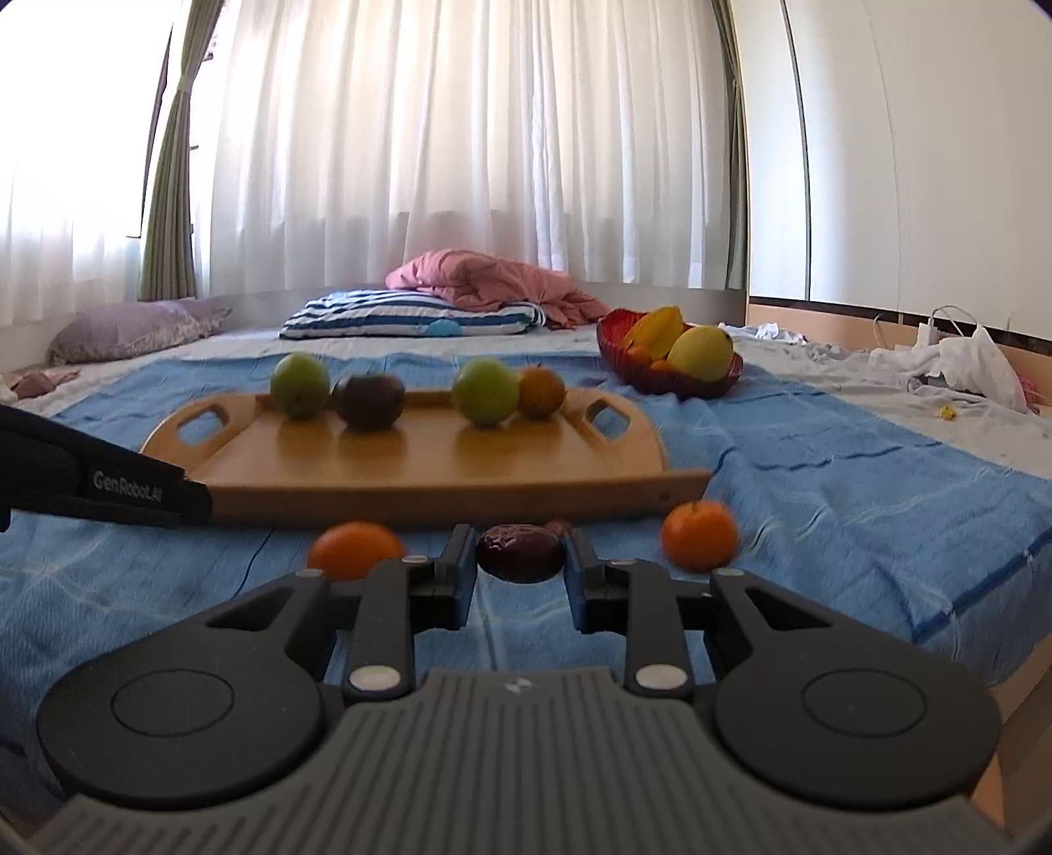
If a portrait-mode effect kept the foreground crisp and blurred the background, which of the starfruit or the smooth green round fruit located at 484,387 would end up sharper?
The smooth green round fruit
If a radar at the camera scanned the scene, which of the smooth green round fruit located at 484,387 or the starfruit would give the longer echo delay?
The starfruit
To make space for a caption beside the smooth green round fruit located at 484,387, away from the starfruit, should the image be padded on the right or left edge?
Left
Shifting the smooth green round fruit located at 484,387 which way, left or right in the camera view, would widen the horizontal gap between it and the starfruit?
Left
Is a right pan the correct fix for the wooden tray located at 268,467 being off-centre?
No
